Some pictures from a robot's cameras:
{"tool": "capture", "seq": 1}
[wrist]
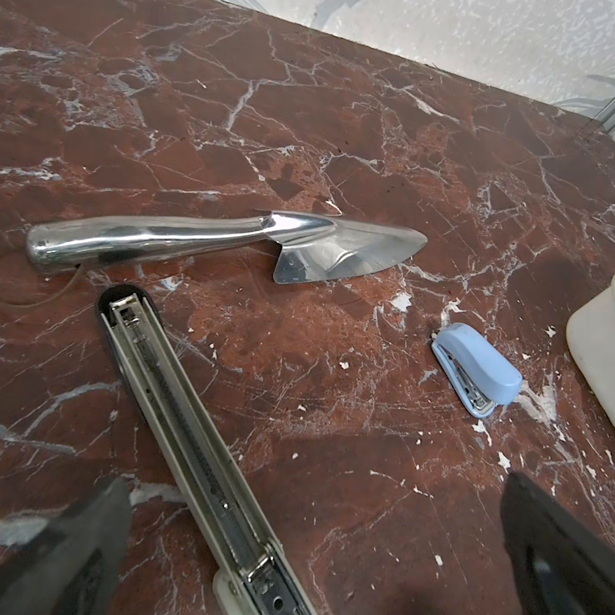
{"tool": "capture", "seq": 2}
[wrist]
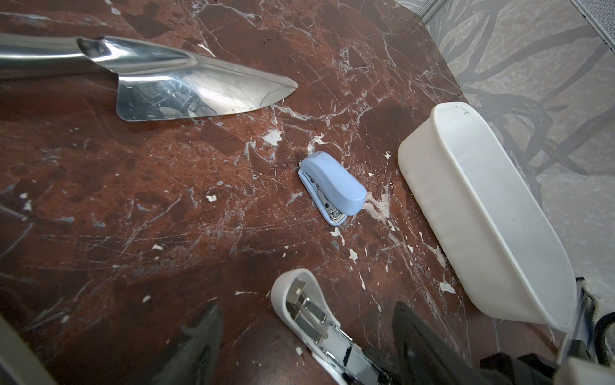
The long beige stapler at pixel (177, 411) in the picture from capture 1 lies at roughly 7.3in from the camera.
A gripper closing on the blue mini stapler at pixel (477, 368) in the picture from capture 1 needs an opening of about 1.6in.
